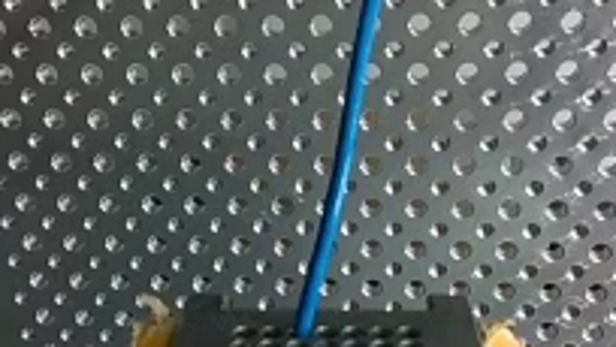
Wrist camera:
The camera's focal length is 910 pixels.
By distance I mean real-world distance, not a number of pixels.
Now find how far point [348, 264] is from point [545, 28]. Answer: approximately 134 millimetres
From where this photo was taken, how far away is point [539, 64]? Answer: approximately 372 millimetres
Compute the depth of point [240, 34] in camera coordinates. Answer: approximately 382 millimetres
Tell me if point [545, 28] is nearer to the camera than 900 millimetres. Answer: yes
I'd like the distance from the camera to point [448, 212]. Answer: approximately 398 millimetres
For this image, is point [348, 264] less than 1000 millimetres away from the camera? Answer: yes
